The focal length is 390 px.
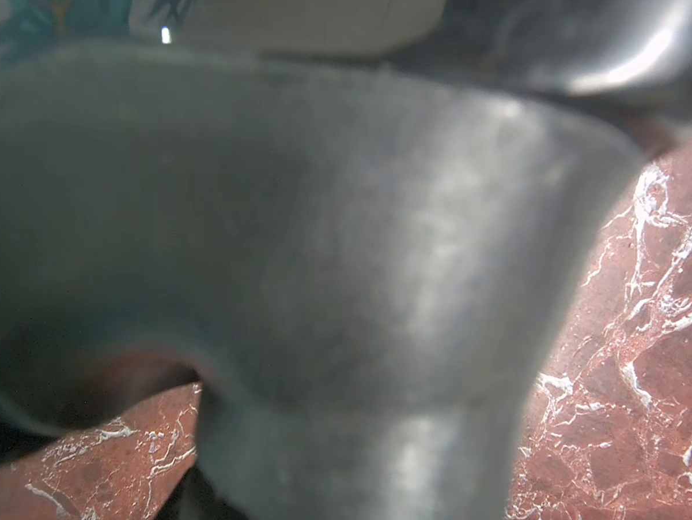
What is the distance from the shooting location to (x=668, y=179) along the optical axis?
280 mm

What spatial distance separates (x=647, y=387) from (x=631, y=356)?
0.023 meters

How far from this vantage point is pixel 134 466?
285mm

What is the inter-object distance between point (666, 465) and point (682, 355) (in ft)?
0.236

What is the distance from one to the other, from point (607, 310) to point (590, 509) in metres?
0.132

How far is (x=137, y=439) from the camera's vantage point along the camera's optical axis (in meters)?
0.284

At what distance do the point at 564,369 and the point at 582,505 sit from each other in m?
0.092

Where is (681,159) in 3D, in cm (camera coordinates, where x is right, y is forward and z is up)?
(21.7, 27.9, 6.1)

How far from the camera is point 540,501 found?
0.957 ft

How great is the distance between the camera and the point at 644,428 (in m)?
0.290

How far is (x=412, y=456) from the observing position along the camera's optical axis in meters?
0.062

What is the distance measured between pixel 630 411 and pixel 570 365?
0.050m

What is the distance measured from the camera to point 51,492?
286mm

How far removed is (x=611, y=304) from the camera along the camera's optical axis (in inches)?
11.20

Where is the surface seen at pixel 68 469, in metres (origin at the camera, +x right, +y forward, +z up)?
(-0.222, 0.285, -0.156)

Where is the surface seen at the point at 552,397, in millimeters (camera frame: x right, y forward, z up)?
(141, 287, -90)

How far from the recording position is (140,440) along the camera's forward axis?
0.284 metres
